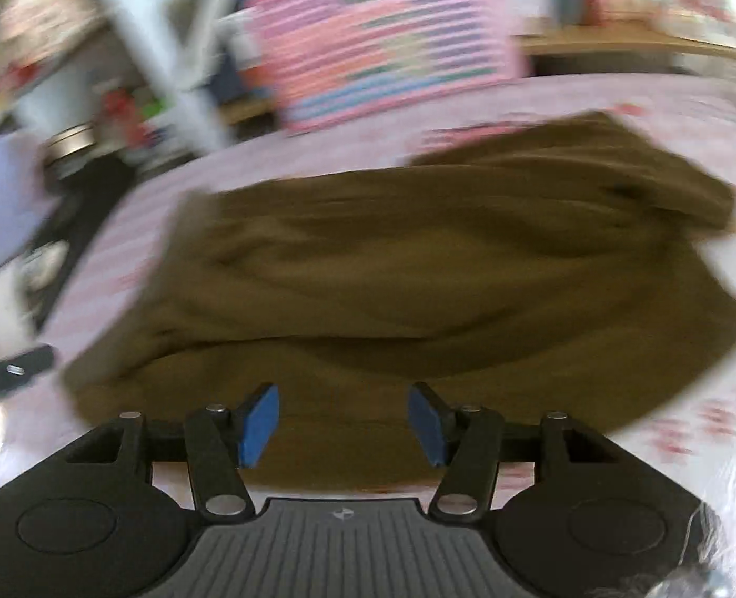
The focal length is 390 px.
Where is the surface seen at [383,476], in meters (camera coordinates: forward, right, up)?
(0.164, 0.008, -0.079)

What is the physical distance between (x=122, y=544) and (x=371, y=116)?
19.41 inches

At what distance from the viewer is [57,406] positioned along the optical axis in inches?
11.65

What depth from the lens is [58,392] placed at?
309mm

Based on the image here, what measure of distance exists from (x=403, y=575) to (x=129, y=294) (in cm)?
42.5

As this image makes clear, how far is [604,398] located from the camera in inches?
6.25

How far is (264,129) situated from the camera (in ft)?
1.780

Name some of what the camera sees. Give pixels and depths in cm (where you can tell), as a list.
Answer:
- olive-brown garment (433, 284)
- tablecloth (617, 100): 34.9 cm

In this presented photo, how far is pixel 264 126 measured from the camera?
1.796 feet

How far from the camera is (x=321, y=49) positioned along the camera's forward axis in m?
0.426

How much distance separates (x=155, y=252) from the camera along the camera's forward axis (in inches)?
16.13

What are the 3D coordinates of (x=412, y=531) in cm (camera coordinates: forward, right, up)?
(5.1, 0.7, -3.4)

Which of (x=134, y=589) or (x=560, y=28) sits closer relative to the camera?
(x=134, y=589)

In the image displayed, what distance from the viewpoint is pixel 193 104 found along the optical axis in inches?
19.16

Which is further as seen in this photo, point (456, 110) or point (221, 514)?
point (456, 110)

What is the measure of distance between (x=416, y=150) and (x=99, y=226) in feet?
1.648

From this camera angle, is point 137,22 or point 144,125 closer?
point 137,22

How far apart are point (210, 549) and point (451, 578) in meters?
0.033
